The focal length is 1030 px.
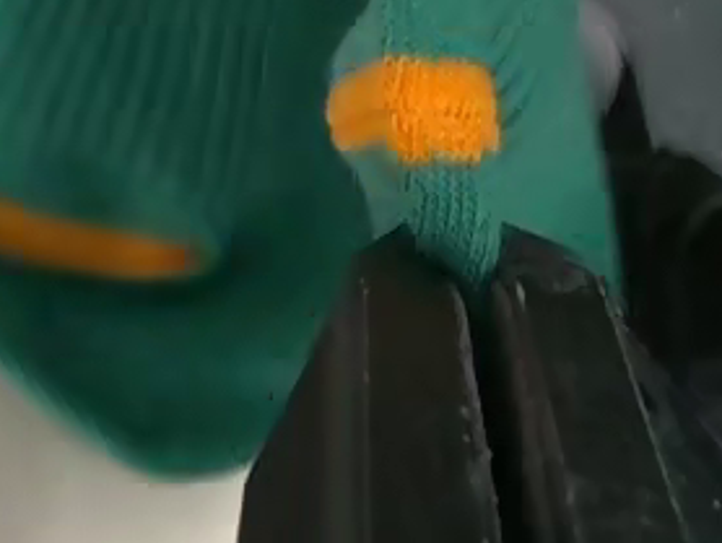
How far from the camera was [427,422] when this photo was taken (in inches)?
2.57

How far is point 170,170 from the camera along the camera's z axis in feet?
0.45

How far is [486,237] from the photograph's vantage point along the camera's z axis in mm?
79

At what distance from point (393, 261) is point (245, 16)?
0.260 feet

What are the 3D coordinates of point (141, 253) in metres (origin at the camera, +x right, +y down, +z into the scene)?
(-0.029, -0.003, 0.135)

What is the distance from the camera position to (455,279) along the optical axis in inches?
3.07

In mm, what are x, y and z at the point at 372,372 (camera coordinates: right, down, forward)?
(1, 6, 68)

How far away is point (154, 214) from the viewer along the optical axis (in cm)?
13.6

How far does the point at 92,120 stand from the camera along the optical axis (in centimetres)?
13.4

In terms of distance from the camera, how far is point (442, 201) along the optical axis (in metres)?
0.08

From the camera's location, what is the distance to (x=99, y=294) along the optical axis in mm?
132

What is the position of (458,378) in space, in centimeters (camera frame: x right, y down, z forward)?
(0.6, 0.7, 6.9)

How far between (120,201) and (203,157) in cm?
1.3

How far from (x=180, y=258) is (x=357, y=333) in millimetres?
71

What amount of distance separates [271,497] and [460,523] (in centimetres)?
1.2

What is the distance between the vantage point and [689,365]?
0.26 m
